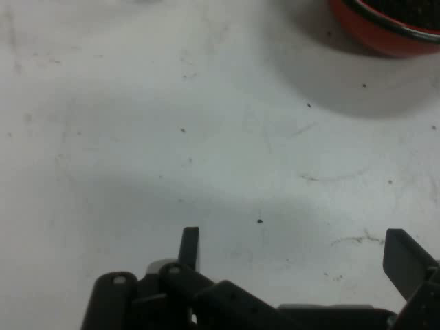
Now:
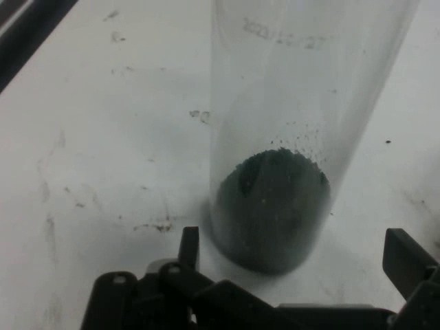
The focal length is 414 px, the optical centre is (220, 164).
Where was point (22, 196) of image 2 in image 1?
out of view
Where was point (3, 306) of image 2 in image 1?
out of view
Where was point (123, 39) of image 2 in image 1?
out of view
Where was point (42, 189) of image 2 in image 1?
out of view
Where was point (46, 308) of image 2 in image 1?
[2, 13]
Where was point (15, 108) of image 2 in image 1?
out of view
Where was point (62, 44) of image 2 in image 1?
out of view
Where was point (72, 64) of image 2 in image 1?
out of view
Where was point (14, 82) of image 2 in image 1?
out of view
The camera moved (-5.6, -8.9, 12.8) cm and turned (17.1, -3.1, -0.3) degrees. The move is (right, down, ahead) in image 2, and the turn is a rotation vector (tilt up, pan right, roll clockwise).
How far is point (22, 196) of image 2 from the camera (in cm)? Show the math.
In image 1: out of view, so can't triangulate
Estimated depth: about 25.6 cm
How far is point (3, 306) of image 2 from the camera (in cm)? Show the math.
In image 1: out of view, so can't triangulate
Estimated depth: about 21.3 cm
